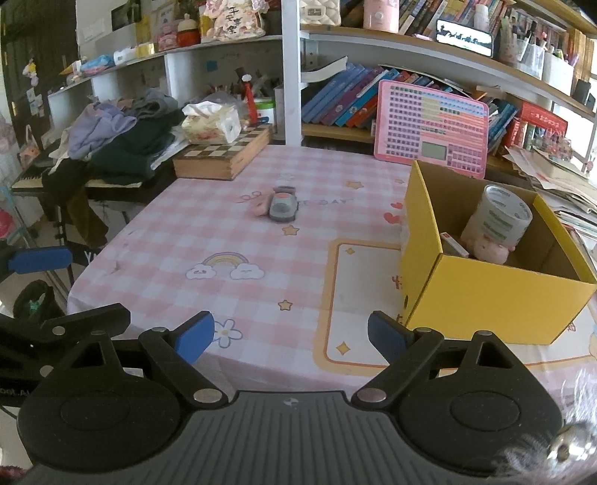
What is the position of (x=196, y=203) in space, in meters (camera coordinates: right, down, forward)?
(-0.174, -0.086, 0.504)

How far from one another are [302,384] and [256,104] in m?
0.73

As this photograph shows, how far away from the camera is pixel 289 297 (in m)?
0.33

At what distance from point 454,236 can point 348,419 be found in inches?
18.01

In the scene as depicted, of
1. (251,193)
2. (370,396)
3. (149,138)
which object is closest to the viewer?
(370,396)

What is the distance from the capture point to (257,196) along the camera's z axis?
1.685 ft

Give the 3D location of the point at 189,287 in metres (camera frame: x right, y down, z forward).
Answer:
(-0.128, 0.050, 0.345)

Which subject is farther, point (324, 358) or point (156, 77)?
point (156, 77)

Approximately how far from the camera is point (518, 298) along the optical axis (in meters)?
0.21

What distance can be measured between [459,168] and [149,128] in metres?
0.81

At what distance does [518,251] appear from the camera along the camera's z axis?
363 millimetres

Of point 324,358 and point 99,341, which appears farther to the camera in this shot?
point 324,358

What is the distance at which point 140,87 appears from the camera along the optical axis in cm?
97.4

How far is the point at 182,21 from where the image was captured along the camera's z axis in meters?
0.58

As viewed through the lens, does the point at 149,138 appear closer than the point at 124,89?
Yes

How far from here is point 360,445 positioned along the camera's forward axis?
0.04 metres

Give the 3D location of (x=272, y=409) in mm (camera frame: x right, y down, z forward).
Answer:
(-3, 33, 50)

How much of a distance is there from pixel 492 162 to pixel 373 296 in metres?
0.64

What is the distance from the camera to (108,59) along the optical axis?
0.71 metres

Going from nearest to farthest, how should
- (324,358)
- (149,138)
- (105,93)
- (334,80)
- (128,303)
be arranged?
(324,358), (128,303), (149,138), (334,80), (105,93)

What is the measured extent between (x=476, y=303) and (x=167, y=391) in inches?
10.91

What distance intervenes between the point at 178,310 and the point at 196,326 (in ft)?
0.73

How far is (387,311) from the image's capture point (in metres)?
0.31
